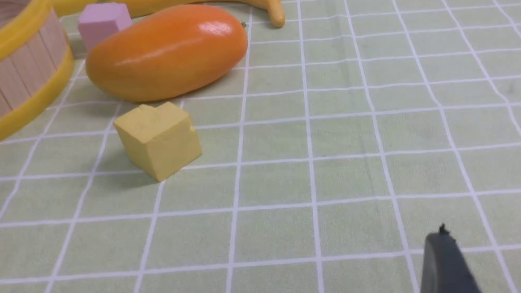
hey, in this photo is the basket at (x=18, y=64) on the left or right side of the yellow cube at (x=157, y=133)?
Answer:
left
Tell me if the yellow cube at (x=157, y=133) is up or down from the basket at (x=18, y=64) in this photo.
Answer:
down
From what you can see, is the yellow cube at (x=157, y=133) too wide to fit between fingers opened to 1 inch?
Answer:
yep
